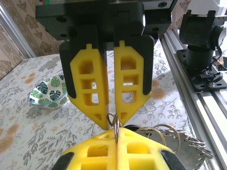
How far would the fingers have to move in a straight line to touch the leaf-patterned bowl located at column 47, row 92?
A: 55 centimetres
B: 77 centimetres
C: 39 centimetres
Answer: C
